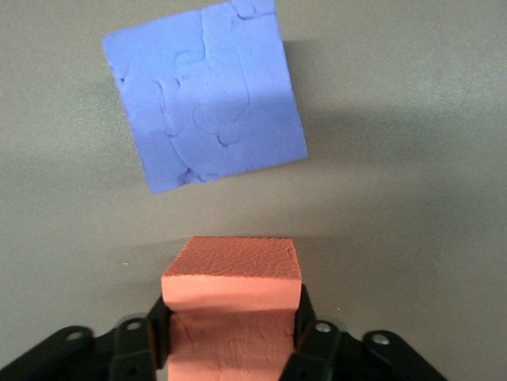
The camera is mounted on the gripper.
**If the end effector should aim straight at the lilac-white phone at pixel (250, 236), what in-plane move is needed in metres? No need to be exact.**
no lilac-white phone in this image

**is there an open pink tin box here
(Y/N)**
N

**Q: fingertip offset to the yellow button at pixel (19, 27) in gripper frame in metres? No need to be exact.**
can't see any yellow button

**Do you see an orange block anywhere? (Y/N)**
Y

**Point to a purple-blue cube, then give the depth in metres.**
(203, 96), 0.11 m

